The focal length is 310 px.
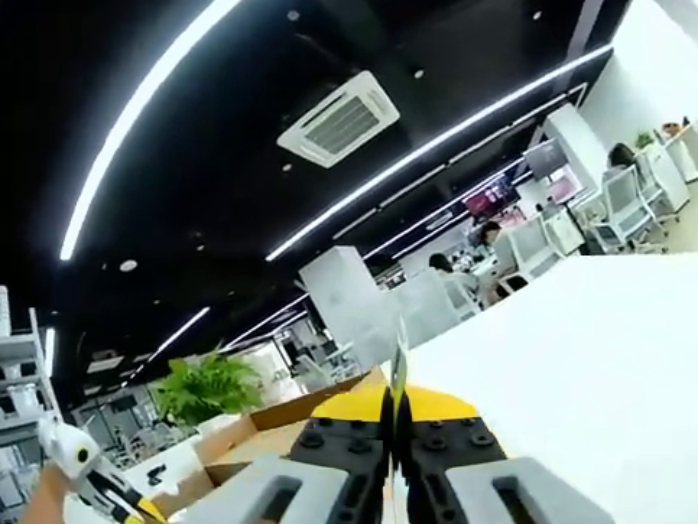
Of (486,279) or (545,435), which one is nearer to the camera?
(545,435)

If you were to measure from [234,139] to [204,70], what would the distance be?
776 mm

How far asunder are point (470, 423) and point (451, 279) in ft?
9.122

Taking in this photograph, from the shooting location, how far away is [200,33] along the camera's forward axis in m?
1.130

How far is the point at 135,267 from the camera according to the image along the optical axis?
3018 millimetres

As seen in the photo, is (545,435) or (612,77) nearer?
(545,435)

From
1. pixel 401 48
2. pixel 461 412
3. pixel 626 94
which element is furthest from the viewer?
pixel 626 94

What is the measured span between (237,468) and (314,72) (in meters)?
2.460

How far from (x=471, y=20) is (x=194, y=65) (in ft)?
7.736

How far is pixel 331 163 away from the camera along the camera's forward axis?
121.53 inches

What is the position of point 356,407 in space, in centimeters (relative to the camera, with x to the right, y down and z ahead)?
(0.1, 4.6, 8.9)

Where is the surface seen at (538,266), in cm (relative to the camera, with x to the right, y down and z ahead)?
(161.0, 5.1, 225.1)

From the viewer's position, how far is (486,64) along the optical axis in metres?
2.596

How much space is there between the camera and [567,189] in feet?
9.417

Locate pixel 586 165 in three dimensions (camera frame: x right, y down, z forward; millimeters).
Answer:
(4079, -1680, 3922)

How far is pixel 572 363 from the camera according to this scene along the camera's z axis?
11.36 inches

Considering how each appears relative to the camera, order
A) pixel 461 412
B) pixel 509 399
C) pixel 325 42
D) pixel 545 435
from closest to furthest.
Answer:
pixel 461 412 → pixel 545 435 → pixel 509 399 → pixel 325 42

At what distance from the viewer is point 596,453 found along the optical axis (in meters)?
0.136

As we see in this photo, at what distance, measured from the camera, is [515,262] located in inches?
91.28

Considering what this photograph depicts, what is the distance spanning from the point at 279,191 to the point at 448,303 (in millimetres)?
2661

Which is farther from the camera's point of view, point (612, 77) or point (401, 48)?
point (612, 77)

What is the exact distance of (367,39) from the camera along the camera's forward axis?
1912 mm

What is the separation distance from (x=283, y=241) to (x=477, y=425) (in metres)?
4.487
